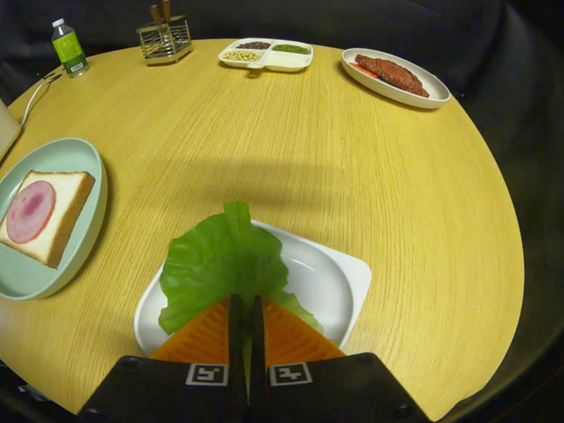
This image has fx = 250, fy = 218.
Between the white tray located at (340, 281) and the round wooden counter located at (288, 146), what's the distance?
16.0 cm
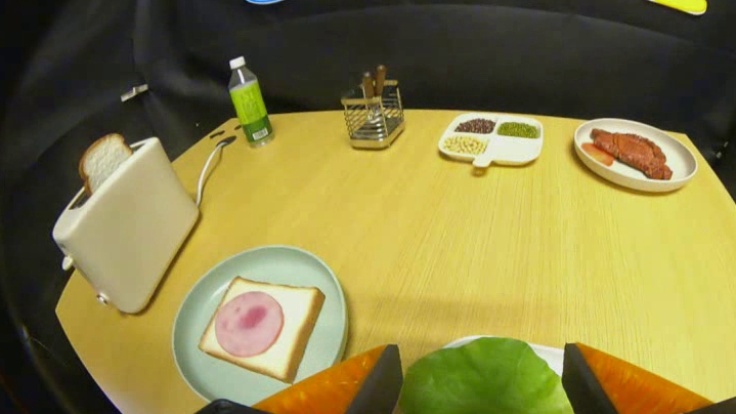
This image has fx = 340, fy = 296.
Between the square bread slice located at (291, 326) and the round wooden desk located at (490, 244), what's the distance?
22.5 cm
